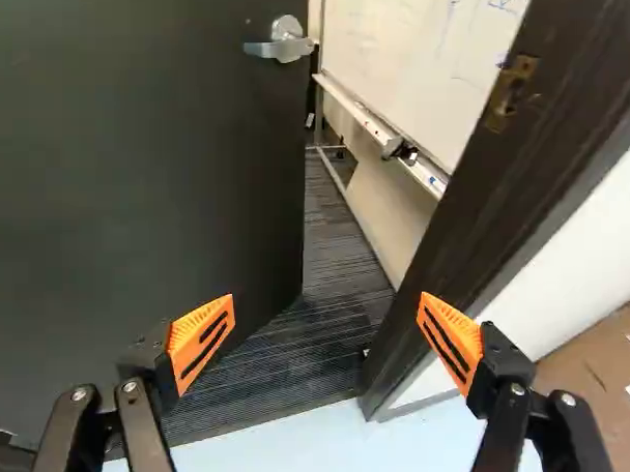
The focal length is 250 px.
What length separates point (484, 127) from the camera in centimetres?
28.8

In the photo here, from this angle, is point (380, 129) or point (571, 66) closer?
point (571, 66)

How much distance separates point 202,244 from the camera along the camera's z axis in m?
0.656

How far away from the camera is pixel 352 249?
1.500 m

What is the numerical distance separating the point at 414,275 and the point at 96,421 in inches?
18.02

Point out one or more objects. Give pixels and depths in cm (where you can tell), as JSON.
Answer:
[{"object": "whiteboard", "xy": [425, 58], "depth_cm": 82.7}, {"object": "handle", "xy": [281, 40]}]

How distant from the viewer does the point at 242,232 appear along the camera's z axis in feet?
2.449

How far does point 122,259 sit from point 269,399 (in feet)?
2.373

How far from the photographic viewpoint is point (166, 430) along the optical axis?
0.819m

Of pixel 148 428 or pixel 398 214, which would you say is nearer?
pixel 148 428

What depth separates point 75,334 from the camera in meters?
0.522

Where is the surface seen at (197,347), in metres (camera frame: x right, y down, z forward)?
(-0.067, 0.064, 0.139)

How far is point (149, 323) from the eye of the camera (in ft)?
2.137

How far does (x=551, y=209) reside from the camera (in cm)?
23.6

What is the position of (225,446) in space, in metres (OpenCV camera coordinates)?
(-0.304, 0.713, 0.799)

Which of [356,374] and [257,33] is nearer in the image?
[257,33]

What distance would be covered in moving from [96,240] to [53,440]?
0.513 meters

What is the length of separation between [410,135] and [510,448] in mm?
1039
